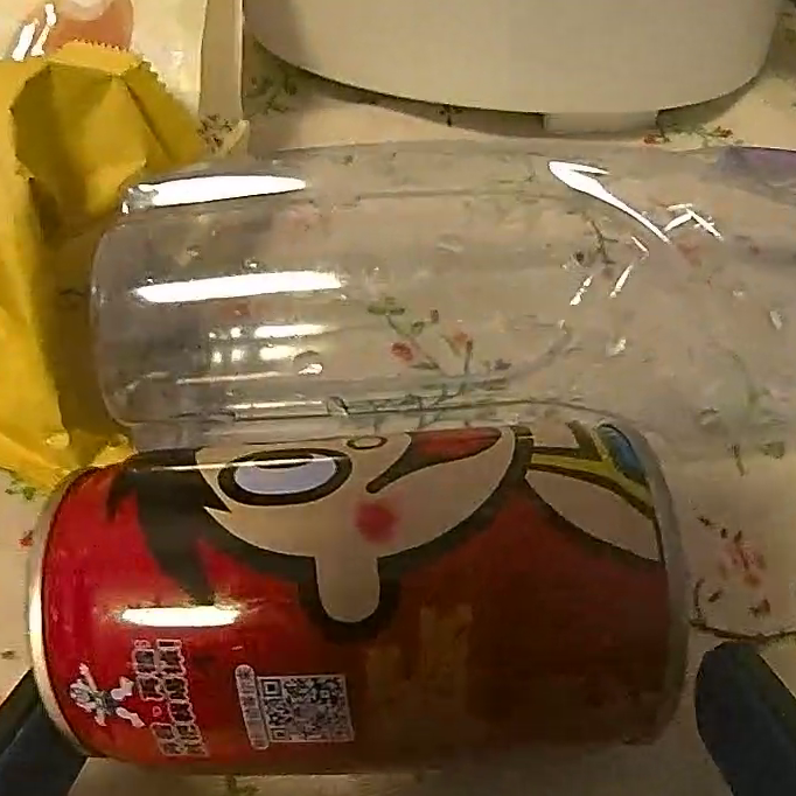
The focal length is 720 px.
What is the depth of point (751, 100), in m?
0.227
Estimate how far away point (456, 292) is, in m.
0.121
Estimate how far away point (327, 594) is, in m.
0.084
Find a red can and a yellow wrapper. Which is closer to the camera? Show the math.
Red can: at (361, 601), depth ~ 8.4 cm
Yellow wrapper: at (43, 142), depth ~ 11.6 cm
Comparison: 8.4 < 11.6
Closer: red can
